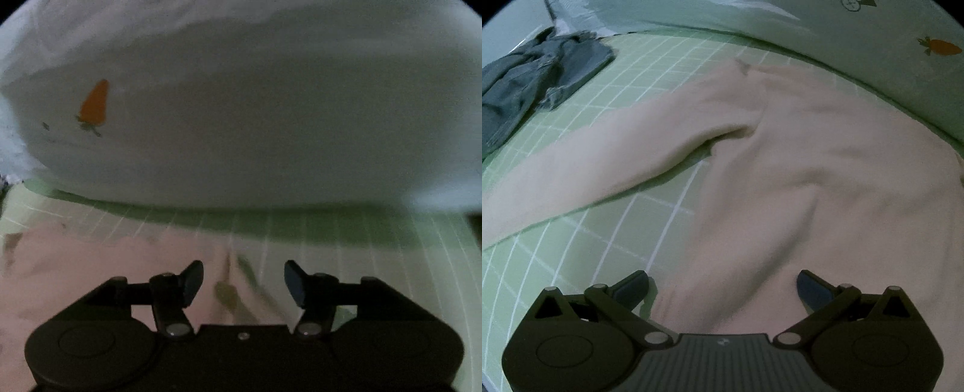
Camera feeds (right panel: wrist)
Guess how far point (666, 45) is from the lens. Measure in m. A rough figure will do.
It's about 0.31 m away.
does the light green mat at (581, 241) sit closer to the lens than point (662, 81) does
Yes.
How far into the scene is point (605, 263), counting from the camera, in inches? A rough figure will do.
It's roughly 6 in from the lens.
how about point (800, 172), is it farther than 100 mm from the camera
Yes.
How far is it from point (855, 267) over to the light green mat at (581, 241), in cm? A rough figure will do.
About 23 cm apart.
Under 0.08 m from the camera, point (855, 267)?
No.
